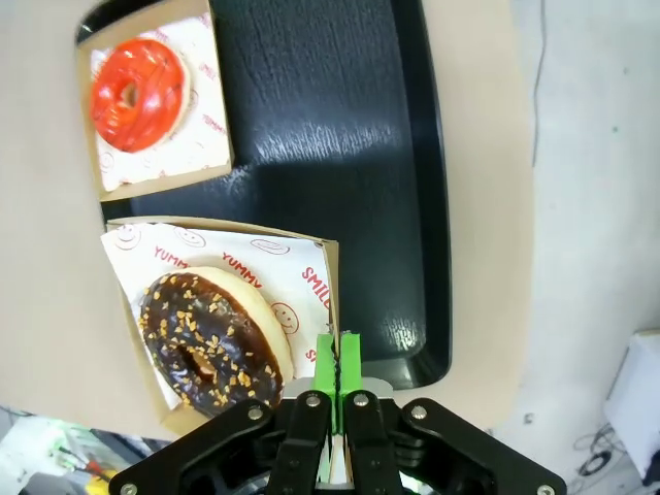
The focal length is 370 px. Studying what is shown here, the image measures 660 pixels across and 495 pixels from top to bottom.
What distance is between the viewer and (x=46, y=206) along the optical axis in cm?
32.2

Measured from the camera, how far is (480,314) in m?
0.32

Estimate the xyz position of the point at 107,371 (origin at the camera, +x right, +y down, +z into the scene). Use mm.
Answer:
(-277, 144, 392)

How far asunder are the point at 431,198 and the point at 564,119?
1126mm

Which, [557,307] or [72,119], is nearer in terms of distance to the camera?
[72,119]

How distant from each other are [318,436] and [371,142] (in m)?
0.23

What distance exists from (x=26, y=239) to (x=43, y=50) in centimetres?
21.9

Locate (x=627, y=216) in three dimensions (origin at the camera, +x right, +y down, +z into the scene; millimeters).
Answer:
(1145, -154, 1120)

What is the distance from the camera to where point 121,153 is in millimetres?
270

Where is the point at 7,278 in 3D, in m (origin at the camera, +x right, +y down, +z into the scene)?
(-0.430, 0.031, 0.362)

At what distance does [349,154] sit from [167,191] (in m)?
0.16

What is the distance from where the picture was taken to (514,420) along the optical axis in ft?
4.85

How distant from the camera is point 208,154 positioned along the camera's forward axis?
0.27 m

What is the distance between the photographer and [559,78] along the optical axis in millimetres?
995

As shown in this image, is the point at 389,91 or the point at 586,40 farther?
the point at 586,40

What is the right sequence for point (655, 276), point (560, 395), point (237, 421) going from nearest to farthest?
point (237, 421), point (655, 276), point (560, 395)

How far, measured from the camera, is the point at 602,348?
4.323ft

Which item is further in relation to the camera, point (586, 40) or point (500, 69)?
point (586, 40)

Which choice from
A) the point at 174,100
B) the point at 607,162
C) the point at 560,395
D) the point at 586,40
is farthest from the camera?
the point at 560,395

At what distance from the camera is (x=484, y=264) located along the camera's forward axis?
1.005 feet

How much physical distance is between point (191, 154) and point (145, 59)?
0.281 ft

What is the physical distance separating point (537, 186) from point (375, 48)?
1.10 meters

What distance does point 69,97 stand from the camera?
0.920ft
